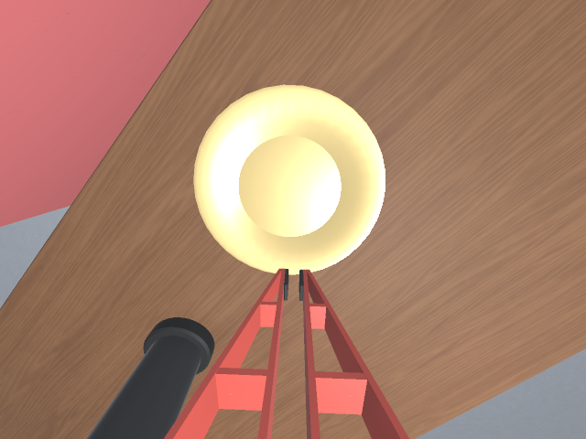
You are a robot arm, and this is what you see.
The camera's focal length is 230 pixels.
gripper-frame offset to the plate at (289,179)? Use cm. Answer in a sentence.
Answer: Reaching the plate at (289,179) means the fingers travel 0.7 centimeters to the left, 3.3 centimeters up and 13.8 centimeters forward.
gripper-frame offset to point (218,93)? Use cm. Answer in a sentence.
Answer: Reaching point (218,93) means the fingers travel 7.5 centimeters to the left, 11.5 centimeters up and 13.8 centimeters forward.
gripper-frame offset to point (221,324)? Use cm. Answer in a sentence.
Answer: Reaching point (221,324) means the fingers travel 10.2 centimeters to the left, 16.6 centimeters down and 14.7 centimeters forward.
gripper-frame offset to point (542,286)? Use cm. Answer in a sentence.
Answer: Reaching point (542,286) means the fingers travel 31.2 centimeters to the right, 10.3 centimeters down and 15.1 centimeters forward.
